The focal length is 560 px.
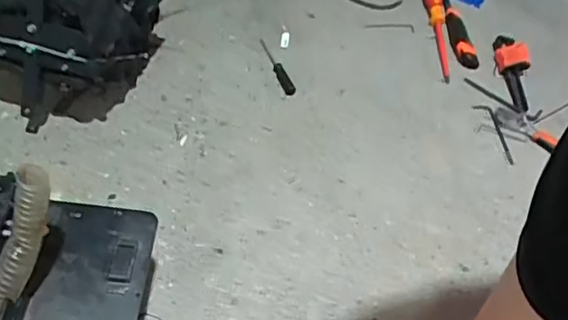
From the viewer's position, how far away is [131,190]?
0.793 meters

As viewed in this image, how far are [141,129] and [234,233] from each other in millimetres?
217

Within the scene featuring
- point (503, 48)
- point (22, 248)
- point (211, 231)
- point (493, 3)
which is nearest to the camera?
point (22, 248)

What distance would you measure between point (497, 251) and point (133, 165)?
0.535 meters

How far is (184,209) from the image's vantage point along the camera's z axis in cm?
78.1

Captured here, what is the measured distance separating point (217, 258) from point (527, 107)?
59.5cm

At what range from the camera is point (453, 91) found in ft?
3.154

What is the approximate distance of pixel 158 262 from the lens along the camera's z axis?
744 mm

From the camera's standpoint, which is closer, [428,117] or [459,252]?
[459,252]

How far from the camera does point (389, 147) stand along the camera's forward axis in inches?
33.83

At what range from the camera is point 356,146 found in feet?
2.801

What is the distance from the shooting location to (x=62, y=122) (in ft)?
2.768

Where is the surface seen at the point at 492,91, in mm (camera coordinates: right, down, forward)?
(374, -123, 1007)

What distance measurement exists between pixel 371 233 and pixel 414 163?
14.3cm

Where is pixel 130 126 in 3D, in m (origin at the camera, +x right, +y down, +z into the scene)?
(-0.231, -0.051, 0.844)

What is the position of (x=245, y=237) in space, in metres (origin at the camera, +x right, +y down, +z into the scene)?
(-0.053, 0.107, 0.776)

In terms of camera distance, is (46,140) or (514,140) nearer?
(46,140)

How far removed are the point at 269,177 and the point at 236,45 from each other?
24.5 centimetres

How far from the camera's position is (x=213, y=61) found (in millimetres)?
872

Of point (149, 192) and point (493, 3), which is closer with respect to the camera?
point (149, 192)

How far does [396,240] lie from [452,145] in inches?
8.31

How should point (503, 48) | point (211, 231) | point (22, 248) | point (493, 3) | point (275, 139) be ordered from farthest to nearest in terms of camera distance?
point (493, 3) > point (503, 48) > point (275, 139) > point (211, 231) > point (22, 248)

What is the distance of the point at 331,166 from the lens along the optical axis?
0.833 m
